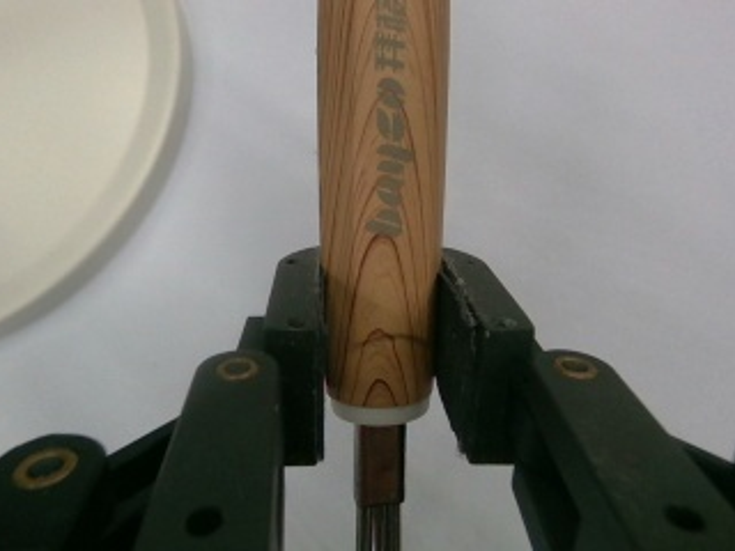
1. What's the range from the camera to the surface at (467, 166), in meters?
0.187
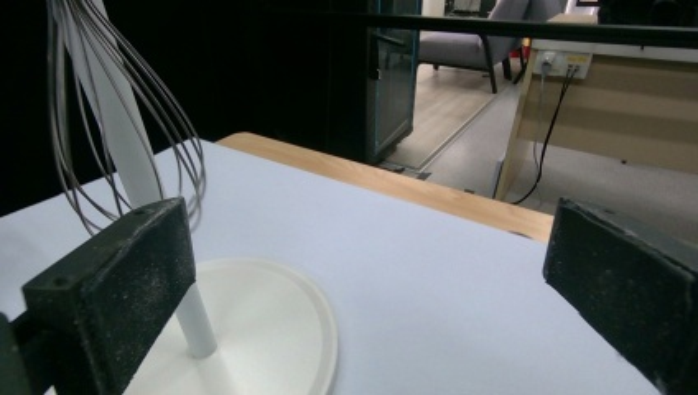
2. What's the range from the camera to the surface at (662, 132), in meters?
1.177
